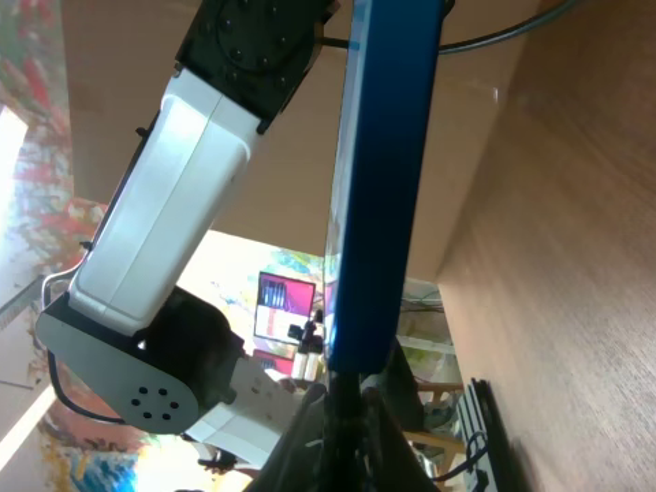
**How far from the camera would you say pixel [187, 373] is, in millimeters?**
324 mm

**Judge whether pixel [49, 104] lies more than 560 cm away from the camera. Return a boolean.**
False

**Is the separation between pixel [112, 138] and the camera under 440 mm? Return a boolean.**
False

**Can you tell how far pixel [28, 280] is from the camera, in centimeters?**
275.3 cm

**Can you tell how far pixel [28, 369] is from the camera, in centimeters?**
329.3 cm

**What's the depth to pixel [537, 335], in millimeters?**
491 mm

